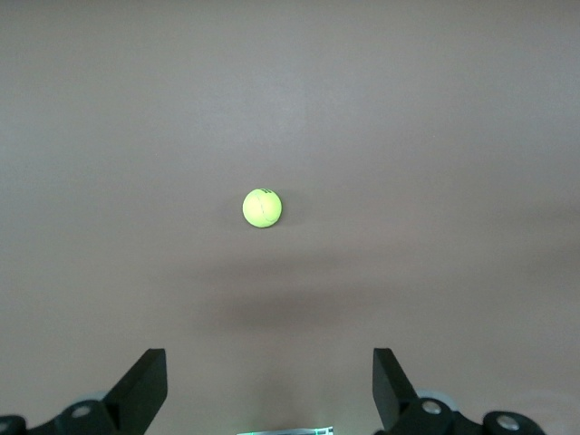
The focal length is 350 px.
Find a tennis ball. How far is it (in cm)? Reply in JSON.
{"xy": [262, 207], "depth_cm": 57.8}
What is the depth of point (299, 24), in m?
0.59
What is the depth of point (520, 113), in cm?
61.6
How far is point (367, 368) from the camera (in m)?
0.68
